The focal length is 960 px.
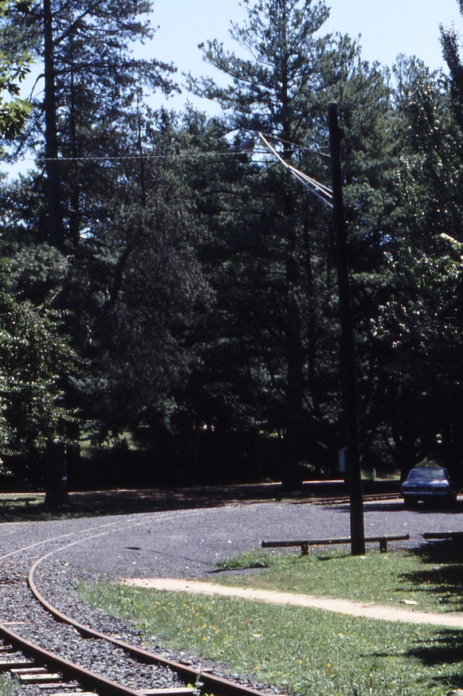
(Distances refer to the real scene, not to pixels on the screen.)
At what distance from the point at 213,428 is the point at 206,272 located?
48.5ft

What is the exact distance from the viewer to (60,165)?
40296 mm

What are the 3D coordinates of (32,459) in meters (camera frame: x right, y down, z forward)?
(-11.09, 6.19, 53.22)

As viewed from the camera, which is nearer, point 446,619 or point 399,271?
point 446,619

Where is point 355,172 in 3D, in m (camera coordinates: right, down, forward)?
(6.23, -8.86, 48.43)

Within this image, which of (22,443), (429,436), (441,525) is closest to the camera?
(22,443)

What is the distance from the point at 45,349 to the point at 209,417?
3744cm

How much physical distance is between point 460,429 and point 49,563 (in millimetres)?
30911

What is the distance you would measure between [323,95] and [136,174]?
1256 cm

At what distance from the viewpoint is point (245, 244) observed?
47.8 meters

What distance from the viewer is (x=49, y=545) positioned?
24.5 meters

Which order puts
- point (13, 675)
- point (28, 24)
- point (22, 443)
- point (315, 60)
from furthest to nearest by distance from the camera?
point (315, 60)
point (28, 24)
point (22, 443)
point (13, 675)

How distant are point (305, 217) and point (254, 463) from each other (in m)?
21.2

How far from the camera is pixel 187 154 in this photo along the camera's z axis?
49.2 meters

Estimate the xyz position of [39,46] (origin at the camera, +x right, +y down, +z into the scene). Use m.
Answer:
(-8.21, -12.89, 41.18)

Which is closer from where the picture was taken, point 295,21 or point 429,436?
point 295,21

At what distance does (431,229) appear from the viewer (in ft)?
107

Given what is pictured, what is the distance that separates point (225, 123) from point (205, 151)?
1.98 meters

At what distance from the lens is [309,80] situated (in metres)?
49.3

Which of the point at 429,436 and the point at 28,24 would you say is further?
the point at 429,436

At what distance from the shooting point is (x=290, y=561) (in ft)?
68.8

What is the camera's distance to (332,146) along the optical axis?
2128 centimetres

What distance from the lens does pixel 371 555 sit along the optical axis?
2172 centimetres
